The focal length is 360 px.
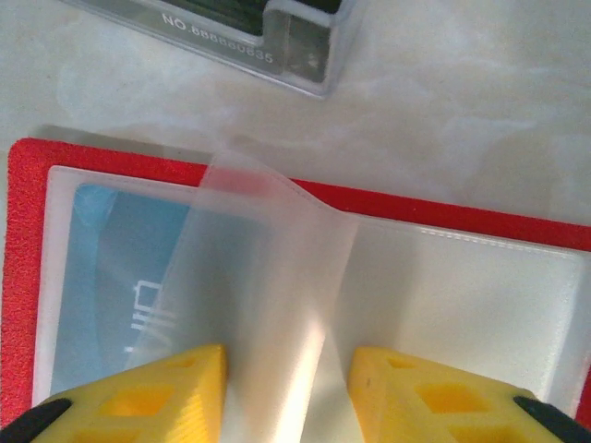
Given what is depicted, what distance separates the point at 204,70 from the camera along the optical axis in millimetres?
91

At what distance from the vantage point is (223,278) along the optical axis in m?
0.087

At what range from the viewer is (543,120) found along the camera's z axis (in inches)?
3.39

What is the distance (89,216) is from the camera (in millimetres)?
96

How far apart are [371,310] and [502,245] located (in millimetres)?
35

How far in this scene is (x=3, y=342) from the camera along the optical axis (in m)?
0.101

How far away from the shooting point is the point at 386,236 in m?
0.088

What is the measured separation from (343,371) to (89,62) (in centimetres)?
10.2

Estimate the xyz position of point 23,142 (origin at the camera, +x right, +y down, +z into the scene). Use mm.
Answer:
(-72, -22, 95)

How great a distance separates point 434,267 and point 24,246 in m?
0.107

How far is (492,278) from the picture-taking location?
8.5 cm

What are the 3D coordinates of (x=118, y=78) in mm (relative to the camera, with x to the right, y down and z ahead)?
(-45, -38, 92)

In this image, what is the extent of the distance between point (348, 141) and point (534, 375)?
0.237 feet

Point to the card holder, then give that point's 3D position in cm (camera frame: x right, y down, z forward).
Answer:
(18,278), at (-7.6, 1.4, 9.8)

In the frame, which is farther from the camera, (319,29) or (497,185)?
(497,185)

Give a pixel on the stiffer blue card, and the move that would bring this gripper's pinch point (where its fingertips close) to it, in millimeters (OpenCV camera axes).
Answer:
(112, 278), offset (-49, -22, 1)

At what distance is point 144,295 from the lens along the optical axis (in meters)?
0.092
